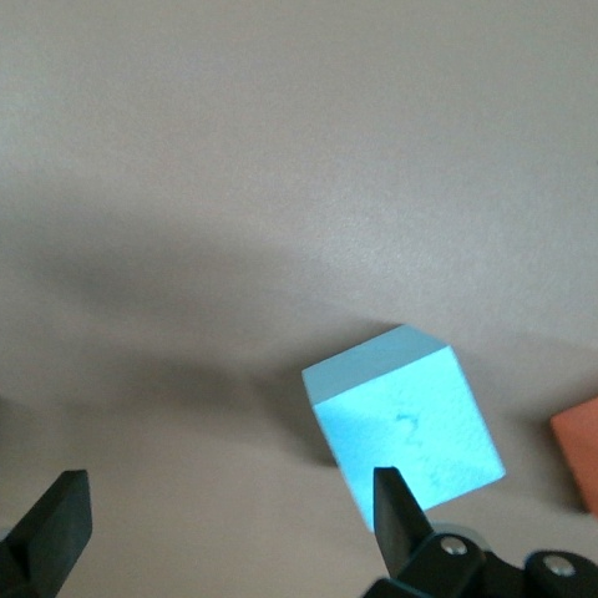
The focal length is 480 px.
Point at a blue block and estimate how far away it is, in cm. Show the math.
Position in the image: (393, 399)
Edge pixels: (334, 453), (472, 392)
Size in the image = √((472 - 334)² + (453 - 392)²) = 151 px
True size ≈ 5.9 cm
Depth = focal length × true size / size in the image = 480 × 5.9 / 151 = 18.8 cm
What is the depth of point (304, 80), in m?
0.234
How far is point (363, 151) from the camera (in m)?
0.237
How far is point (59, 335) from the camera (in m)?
0.249
